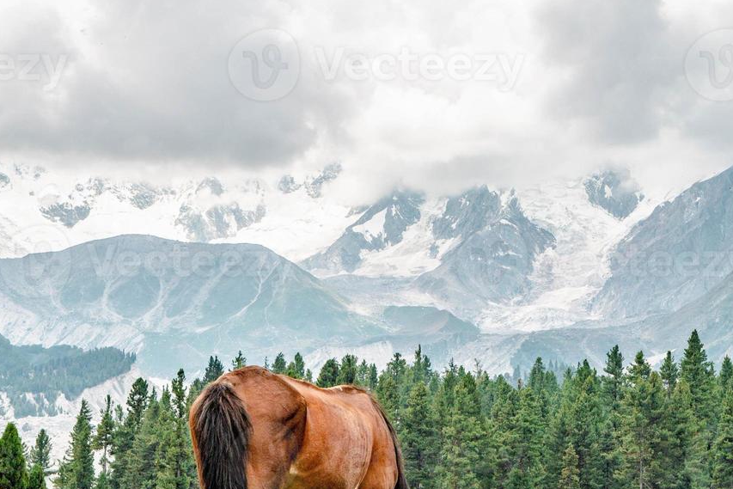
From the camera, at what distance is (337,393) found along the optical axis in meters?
15.9

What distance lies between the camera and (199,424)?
13.4 m

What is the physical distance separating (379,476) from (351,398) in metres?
1.32

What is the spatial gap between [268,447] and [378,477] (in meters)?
2.63

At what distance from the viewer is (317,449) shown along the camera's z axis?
14.2 m

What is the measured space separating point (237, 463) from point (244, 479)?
23 centimetres

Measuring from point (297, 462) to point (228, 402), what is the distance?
1459 mm

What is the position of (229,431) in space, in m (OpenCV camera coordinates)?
(-1.82, 2.50, 13.23)

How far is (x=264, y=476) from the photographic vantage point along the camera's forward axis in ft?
44.5

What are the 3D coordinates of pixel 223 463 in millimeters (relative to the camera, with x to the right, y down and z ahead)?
(-1887, 2900, 13087)

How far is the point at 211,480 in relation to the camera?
13.0m

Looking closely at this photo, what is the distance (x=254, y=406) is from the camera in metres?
13.7

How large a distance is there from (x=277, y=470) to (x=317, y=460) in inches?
28.4

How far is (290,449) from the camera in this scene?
548 inches

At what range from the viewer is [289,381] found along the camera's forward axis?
14399 millimetres

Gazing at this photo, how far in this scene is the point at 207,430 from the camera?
13236 mm

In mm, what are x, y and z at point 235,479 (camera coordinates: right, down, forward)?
(-1727, 3103, 13078)
